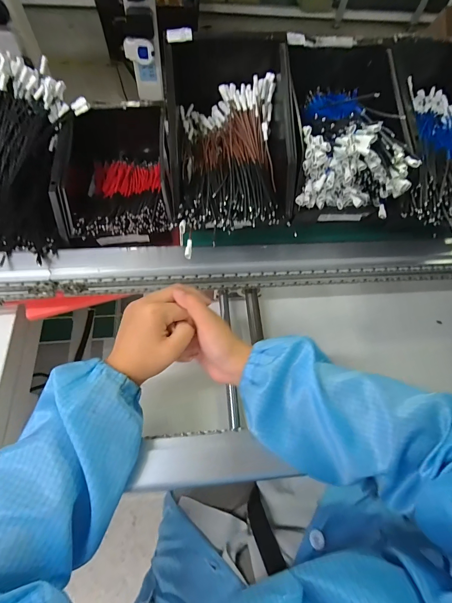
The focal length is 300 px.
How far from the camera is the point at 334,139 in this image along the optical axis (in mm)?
356

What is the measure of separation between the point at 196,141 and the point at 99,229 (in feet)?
0.67

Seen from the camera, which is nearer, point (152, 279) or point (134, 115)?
point (152, 279)

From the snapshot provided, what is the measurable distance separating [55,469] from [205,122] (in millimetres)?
475

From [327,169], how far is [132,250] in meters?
0.28

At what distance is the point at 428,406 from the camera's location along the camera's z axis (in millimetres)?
277

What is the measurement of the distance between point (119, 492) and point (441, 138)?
25.08 inches

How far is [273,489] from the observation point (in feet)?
1.46

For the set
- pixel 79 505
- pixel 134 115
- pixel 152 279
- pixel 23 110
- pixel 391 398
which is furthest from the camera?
pixel 134 115

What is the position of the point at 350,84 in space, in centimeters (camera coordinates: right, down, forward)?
(19.0, -33.1, 45.6)

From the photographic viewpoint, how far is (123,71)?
632 millimetres

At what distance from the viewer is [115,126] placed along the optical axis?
56.5cm

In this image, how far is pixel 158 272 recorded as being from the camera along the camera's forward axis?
1.404 ft

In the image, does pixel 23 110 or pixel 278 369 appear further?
pixel 23 110

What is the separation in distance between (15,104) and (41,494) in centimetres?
55.3

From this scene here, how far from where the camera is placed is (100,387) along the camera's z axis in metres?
0.28

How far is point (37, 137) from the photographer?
1.630 ft

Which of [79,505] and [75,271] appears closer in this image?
[79,505]

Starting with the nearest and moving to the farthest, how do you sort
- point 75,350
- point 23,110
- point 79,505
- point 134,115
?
point 79,505 → point 23,110 → point 134,115 → point 75,350

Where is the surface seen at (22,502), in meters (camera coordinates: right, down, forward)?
(-0.165, 0.163, 0.241)

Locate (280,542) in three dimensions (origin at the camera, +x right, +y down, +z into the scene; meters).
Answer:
(0.069, 0.302, 0.373)

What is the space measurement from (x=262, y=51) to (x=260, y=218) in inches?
9.74

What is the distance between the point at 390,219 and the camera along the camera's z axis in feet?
1.42
